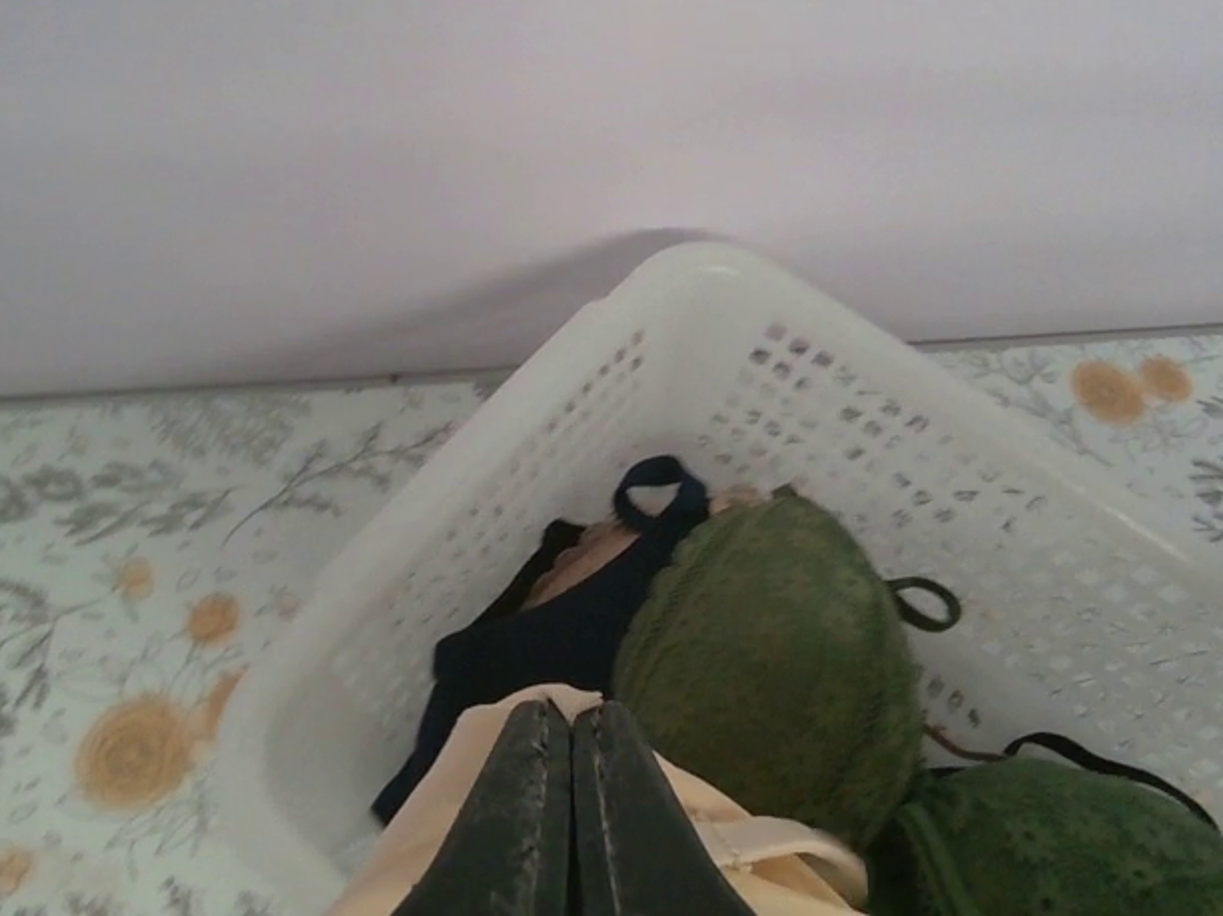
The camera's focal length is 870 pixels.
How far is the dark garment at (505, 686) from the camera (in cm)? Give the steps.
True size ≈ 15.8 cm
Opposite edges: (379, 818), (702, 483)
Apparent size = √((702 − 379)² + (818 − 483)²) = 465 px
Distance from the camera = focal length × true size ÷ apparent size = 870 × 15.8 ÷ 465 = 29.6 cm
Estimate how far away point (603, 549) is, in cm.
33.1
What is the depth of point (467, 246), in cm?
34.0
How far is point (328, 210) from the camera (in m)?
0.311
